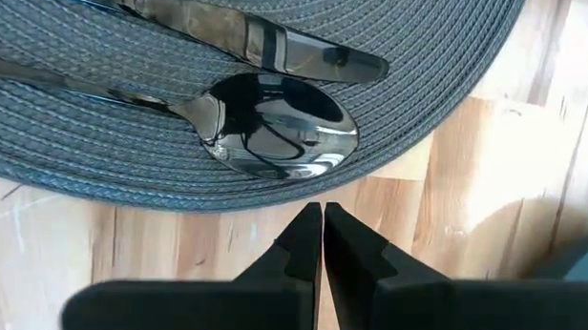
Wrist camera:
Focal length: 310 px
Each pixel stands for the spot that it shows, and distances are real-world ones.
Straight-line distance, the point at (408, 32) to the point at (426, 10): 1.6 centimeters.
The estimated depth of the point at (408, 32) from the camera is 16.0 centimeters.
The picture puts the point at (426, 10) at a depth of 16.2 centimeters.
The distance from the camera to the point at (236, 72) is 13.5 centimeters.
